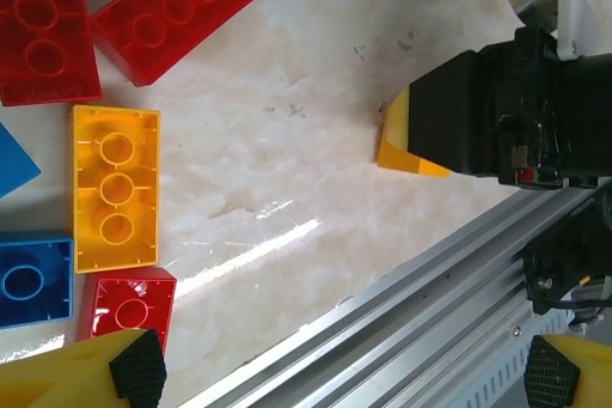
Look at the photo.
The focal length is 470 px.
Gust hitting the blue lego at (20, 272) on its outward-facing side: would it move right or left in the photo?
Right.

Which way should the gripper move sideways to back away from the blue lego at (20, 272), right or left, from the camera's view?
Right.

